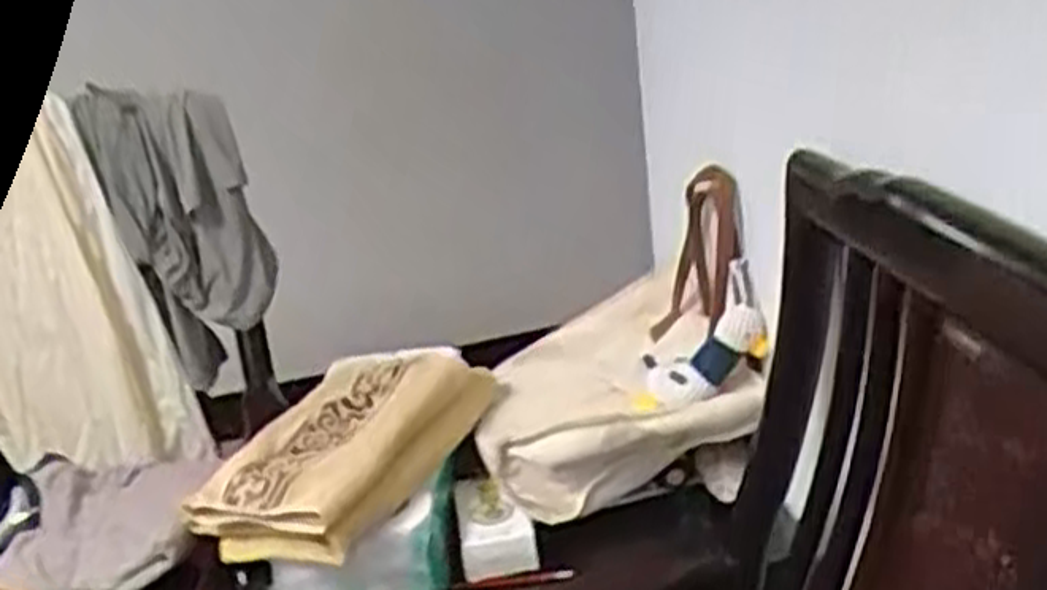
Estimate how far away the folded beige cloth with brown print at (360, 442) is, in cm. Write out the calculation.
Edge pixels: (229, 563), (452, 349)
True size ≈ 34.4 cm
Size in the image = √((452 - 229)² + (563 - 349)²) = 309 px
Focal length ≈ 1120 px
Depth = focal length · true size / size in the image = 1120 · 34.4 / 309 = 124.7 cm
